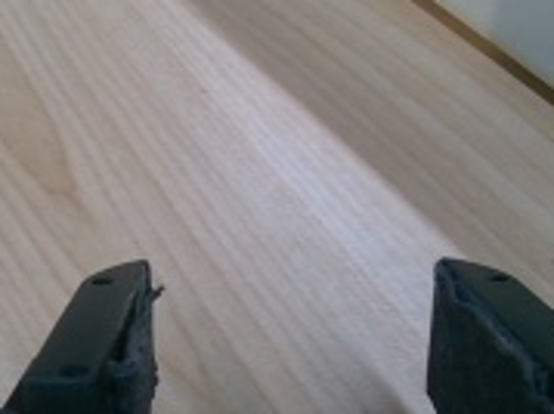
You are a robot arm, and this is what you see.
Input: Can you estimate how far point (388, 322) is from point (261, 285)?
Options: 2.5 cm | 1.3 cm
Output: 2.5 cm
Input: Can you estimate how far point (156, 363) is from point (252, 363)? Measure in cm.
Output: 1.7 cm
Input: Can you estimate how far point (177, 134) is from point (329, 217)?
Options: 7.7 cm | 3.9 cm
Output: 3.9 cm
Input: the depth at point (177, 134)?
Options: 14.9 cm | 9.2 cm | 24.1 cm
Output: 14.9 cm
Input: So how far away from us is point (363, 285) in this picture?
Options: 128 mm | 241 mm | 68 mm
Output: 128 mm
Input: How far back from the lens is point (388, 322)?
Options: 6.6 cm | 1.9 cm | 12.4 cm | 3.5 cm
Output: 12.4 cm
